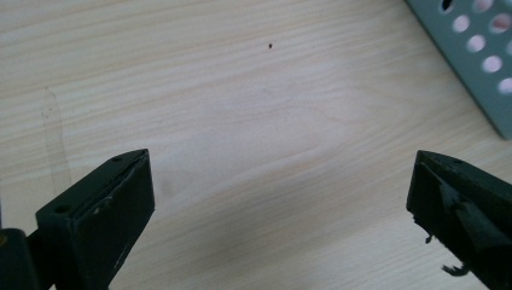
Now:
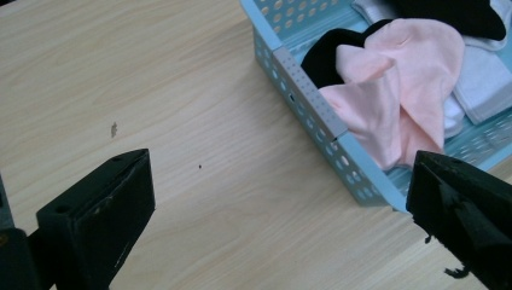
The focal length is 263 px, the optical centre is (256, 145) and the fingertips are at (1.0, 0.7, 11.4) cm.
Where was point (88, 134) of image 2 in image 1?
out of view
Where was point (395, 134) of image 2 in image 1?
out of view
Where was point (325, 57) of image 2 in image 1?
out of view
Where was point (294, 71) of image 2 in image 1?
out of view
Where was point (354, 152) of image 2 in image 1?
out of view
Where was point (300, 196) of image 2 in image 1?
[411, 109]
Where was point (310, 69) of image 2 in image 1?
out of view
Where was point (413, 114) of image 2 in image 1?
out of view
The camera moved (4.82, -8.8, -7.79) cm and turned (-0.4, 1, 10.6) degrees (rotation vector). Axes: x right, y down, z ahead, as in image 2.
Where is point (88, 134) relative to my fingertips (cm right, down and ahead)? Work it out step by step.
In image 1: out of view, so can't triangulate
Estimated depth ≈ 26.2 cm
Right of the camera = (x - centre x) · depth / focal length = (88 - 256) · 26.2 / 263 = -16.7 cm
Down from the camera = (y - centre y) · depth / focal length = (134 - 145) · 26.2 / 263 = -1.1 cm
From the fingertips = (right, down, depth) - fingertips = (-16.7, -1.1, 26.2) - (1.0, 0.7, 11.4) = (-17.7, -1.8, 14.8) cm
Is that point where the fingertips would close? no
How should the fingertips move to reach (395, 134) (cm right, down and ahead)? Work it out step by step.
In image 1: out of view, so can't triangulate
Estimated depth ≈ 23.3 cm
Right of the camera = (x - centre x) · depth / focal length = (395 - 256) · 23.3 / 263 = 12.3 cm
Down from the camera = (y - centre y) · depth / focal length = (134 - 145) · 23.3 / 263 = -1.0 cm
From the fingertips = (right, down, depth) - fingertips = (12.3, -1.0, 23.3) - (1.0, 0.7, 11.4) = (11.3, -1.7, 11.9) cm
Is that point where the fingertips would close? no
